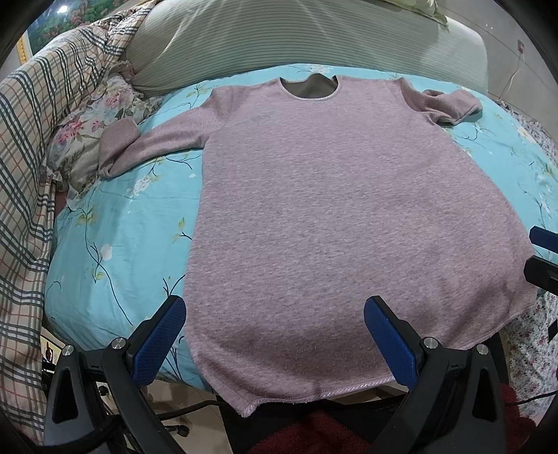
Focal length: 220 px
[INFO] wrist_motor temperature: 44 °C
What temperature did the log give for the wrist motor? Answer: The log gave 44 °C for the wrist motor.
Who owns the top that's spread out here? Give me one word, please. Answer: Unknown
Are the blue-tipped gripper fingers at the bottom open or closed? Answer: They are open, with a wide gap between them.
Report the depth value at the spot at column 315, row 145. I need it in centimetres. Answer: About 29.7 cm.
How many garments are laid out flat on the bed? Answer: Just one
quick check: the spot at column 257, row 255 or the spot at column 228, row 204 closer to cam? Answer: The spot at column 257, row 255.
